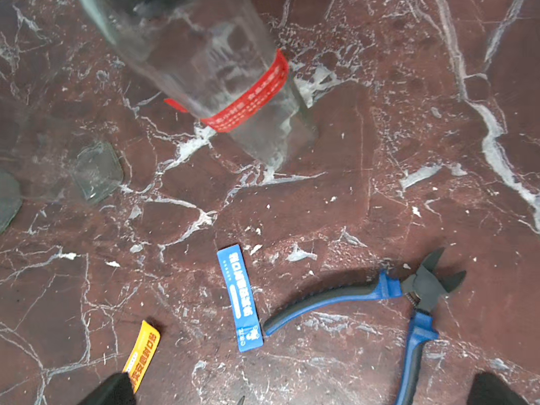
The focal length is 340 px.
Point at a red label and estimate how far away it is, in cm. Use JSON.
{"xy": [252, 97], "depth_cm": 17.6}
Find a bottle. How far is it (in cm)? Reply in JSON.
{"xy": [179, 16], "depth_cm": 12.3}
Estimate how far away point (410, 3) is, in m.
0.294
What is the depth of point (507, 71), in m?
0.269
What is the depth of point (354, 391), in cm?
26.2
